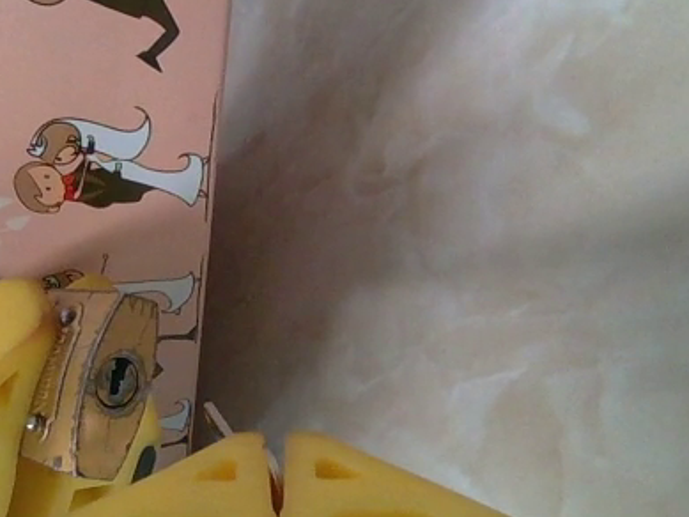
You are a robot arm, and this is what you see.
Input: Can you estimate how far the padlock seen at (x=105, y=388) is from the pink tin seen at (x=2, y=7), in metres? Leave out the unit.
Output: 0.068
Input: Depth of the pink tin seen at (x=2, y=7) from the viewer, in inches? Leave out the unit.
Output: 4.4
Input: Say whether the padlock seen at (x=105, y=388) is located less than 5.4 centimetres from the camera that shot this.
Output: no
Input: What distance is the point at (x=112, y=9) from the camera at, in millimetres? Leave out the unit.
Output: 118
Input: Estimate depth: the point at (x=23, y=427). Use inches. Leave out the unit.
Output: 4.4
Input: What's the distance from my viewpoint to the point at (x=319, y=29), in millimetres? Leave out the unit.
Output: 269
